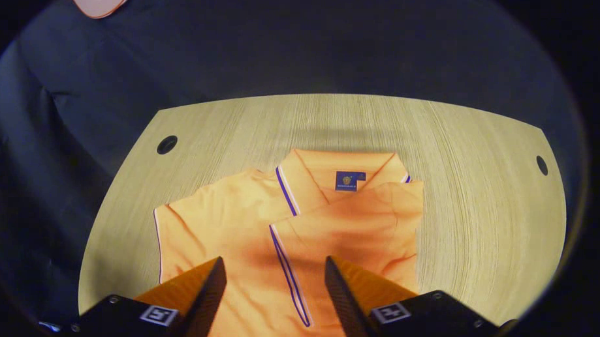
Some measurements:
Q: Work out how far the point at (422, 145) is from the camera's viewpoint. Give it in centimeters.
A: Estimated at 30.1cm.
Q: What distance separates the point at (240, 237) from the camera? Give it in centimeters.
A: It's 24.2cm away.
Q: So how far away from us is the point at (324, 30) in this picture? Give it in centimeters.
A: It's roughly 25.7cm from the lens.
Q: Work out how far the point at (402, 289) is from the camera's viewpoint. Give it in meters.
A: About 0.090m.
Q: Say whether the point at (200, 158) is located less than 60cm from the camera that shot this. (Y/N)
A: Y
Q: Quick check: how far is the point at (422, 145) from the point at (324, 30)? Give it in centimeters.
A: Straight line: 25.4cm.
